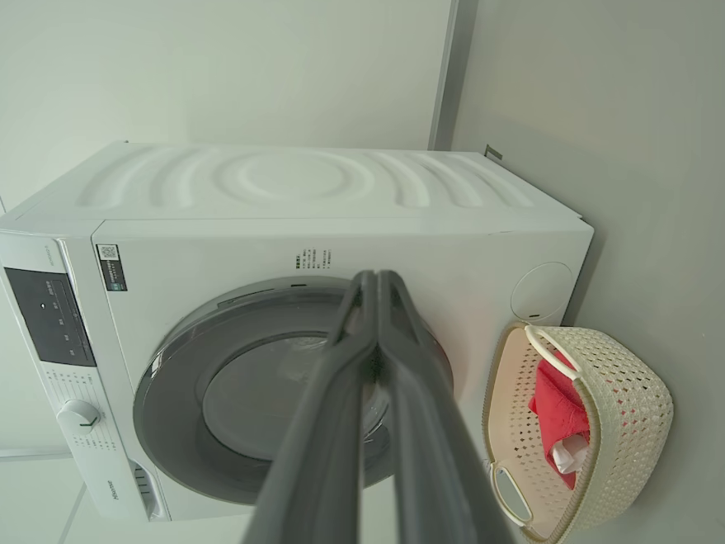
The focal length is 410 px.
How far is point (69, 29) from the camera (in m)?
0.852
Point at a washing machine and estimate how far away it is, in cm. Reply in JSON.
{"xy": [181, 256], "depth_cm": 46.2}
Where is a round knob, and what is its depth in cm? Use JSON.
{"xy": [78, 414], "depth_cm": 52.5}
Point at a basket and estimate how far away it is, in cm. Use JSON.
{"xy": [614, 462], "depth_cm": 43.2}
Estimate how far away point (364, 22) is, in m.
0.940
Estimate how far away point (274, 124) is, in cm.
102.1
